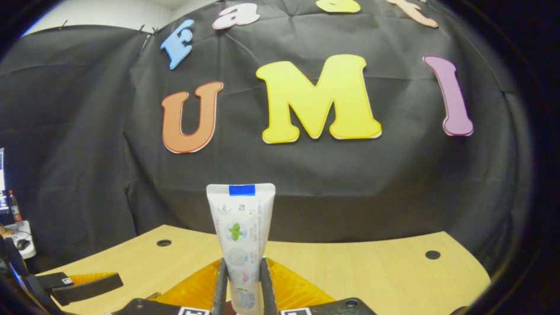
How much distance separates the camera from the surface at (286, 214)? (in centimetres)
I'd estimate 53.4 centimetres.
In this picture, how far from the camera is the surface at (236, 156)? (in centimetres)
Roughly 59.2 centimetres.
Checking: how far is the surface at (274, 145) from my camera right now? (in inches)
Maybe 22.4 inches.
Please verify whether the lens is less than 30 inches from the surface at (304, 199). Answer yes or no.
yes
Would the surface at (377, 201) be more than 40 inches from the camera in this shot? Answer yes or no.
no
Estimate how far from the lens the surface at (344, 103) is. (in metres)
0.516 metres, roughly.
